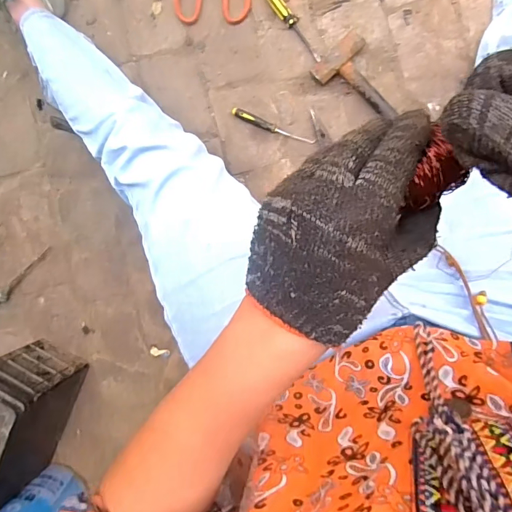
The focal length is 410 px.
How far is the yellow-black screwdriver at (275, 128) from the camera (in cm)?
76.2
